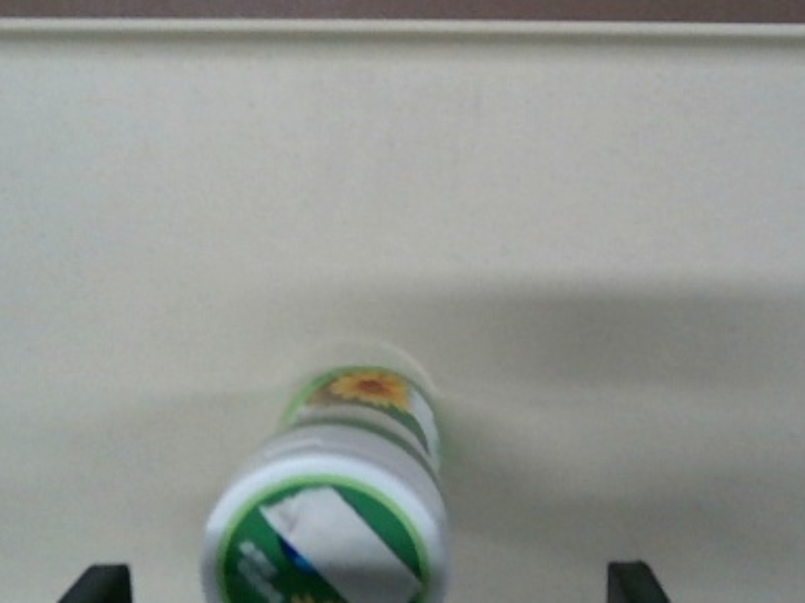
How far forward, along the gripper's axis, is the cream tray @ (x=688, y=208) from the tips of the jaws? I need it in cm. That'd be 10.1 cm.
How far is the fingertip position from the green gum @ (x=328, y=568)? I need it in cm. approx 1.3 cm
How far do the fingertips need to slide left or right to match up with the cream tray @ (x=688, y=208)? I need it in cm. Probably 9.0 cm right.
